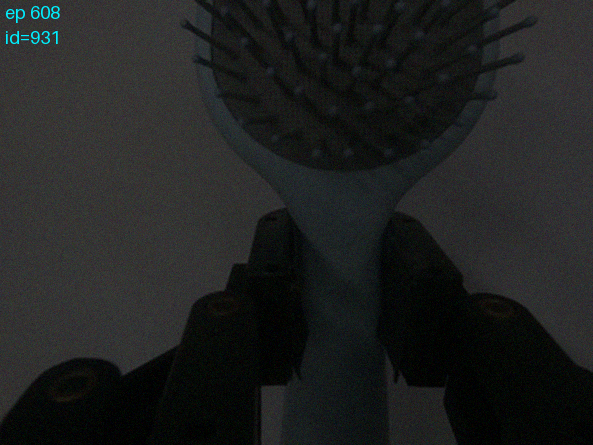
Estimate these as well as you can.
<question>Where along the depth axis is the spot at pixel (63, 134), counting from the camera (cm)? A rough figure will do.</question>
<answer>around 22 centimetres</answer>
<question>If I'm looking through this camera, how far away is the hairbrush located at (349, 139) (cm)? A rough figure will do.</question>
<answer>around 8 centimetres</answer>
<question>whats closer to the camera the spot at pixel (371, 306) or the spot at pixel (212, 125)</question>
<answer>the spot at pixel (371, 306)</answer>
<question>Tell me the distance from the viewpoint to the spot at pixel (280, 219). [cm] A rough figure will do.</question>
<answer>around 10 centimetres</answer>
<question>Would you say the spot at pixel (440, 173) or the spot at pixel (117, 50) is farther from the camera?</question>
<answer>the spot at pixel (117, 50)</answer>
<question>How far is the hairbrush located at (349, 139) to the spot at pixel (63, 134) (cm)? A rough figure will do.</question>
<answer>around 20 centimetres</answer>
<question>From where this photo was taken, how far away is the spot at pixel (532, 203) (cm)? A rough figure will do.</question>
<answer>around 20 centimetres</answer>
